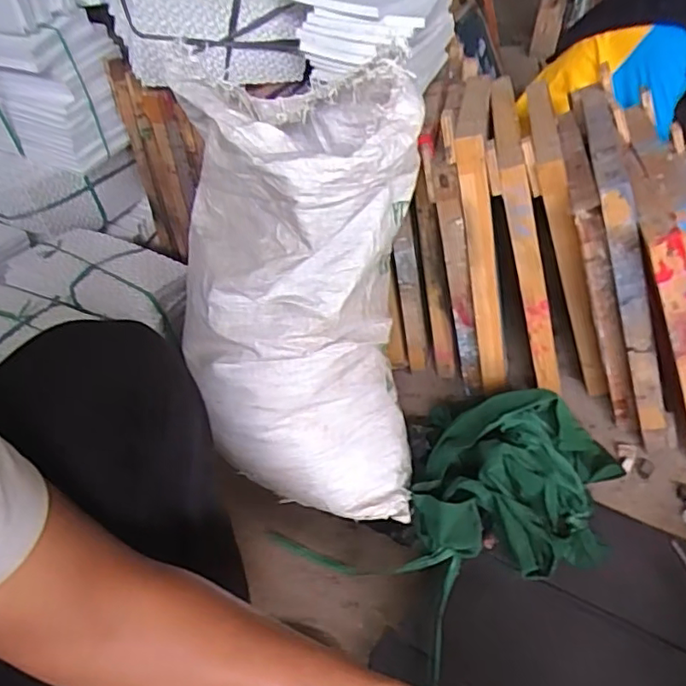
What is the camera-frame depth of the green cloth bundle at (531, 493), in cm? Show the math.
Opposite edges: (415, 475), (624, 473)
Physical span parallel to the image plane ≈ 30.9 cm
Span in the image = sqrt((624 - 415)^2 + (475 - 473)^2) = 209 px
Focal length ≈ 590 px
Distance = focal length * physical span / span in the image = 590 * 30.9 / 209 = 87.2 cm
